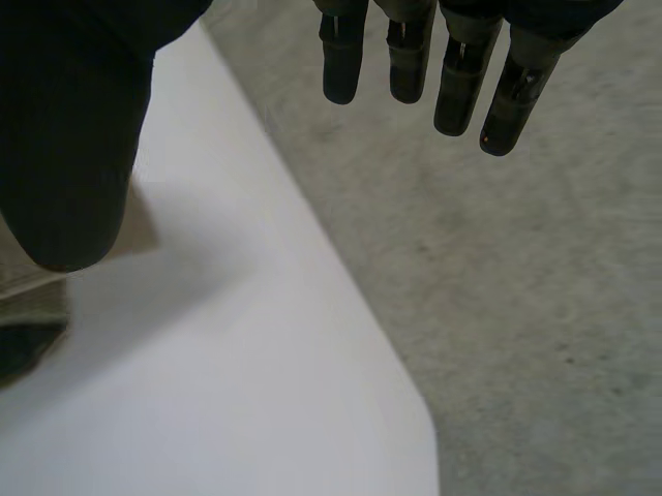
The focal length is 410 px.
The point at [644, 334] lies at roughly 21 inches from the camera.
The point at [425, 425] has a depth from the camera of 23 inches.
The Euclidean distance from the point at [475, 355] to the point at [407, 314] measures 4 inches.
Seen from the camera, the point at [516, 305] lies at a depth of 22 inches.
